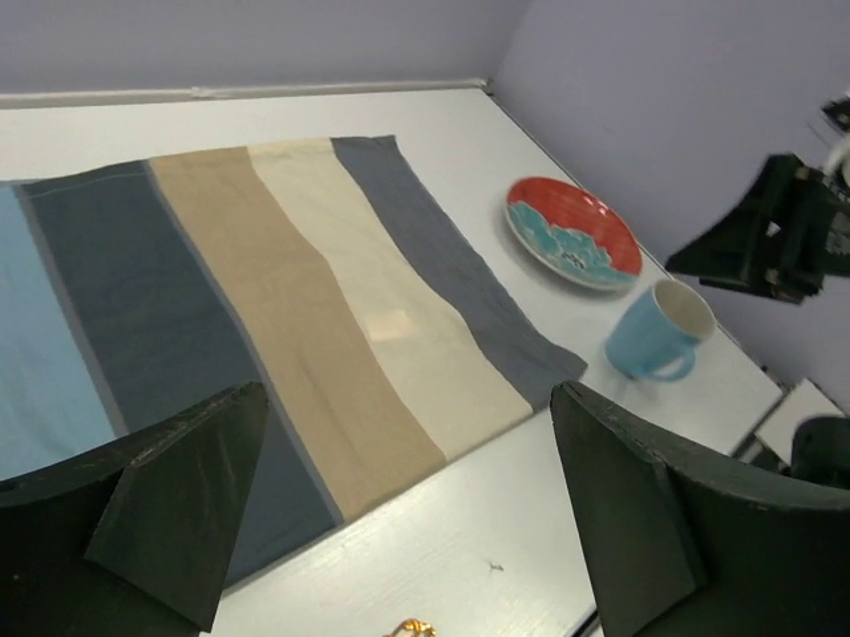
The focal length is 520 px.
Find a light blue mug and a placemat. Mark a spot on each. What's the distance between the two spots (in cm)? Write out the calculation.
Light blue mug: pixel (659, 332), depth ≈ 55.1 cm
Placemat: pixel (299, 266), depth ≈ 51.9 cm
Gap in the image plane ≈ 38.0 cm
Depth gap = 55.1 - 51.9 = 3.2 cm
Total distance = √(gap in the image plane² + depth gap²) = √(38.0² + 3.2²) = 38.1 cm
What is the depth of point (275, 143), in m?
0.61
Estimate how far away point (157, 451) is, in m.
0.09
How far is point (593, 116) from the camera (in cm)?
85.8
